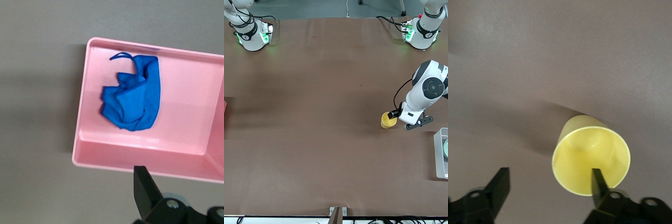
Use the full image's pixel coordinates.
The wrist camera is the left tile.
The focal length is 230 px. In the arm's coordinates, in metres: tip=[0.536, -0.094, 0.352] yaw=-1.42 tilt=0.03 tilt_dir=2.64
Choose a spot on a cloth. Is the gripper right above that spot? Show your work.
Cloth: pixel (133, 94)
Where the gripper would land: (77, 89)
Gap right in the picture: about 0.116 m
Gap up in the picture: about -0.003 m
Picture right, in the arm's axes = (cos(yaw), sin(yaw)) = (cos(-1.42), sin(-1.42)) = (0.150, -0.989)
Picture up, in the arm's axes = (-sin(yaw), cos(yaw)) = (0.989, 0.150)
Move = gap right * picture right + gap up * picture up = 0.116 * (0.150, -0.989) + (-0.003) * (0.989, 0.150) = (0.014, -0.115) m
Target = tip + move = (0.536, -0.094) + (0.014, -0.115) = (0.550, -0.209) m
Distance to move = sqrt(0.014^2 + (-0.115)^2) = 0.116 m
Lined up (within 0.02 m)? 0.116 >= 0.02, so no
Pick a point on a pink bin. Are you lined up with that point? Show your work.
Pink bin: pixel (157, 157)
Where the gripper would land: (77, 89)
Gap right in the picture: about 0.175 m
Gap up in the picture: about -0.148 m
Picture right, in the arm's axes = (cos(yaw), sin(yaw)) = (cos(-1.42), sin(-1.42)) = (0.150, -0.989)
Picture up, in the arm's axes = (-sin(yaw), cos(yaw)) = (0.989, 0.150)
Move = gap right * picture right + gap up * picture up = 0.175 * (0.150, -0.989) + (-0.148) * (0.989, 0.150) = (-0.120, -0.195) m
Target = tip + move = (0.536, -0.094) + (-0.120, -0.195) = (0.416, -0.289) m
Distance to move = sqrt((-0.120)^2 + (-0.195)^2) = 0.229 m
Lined up (within 0.02 m)? 0.229 >= 0.02, so no
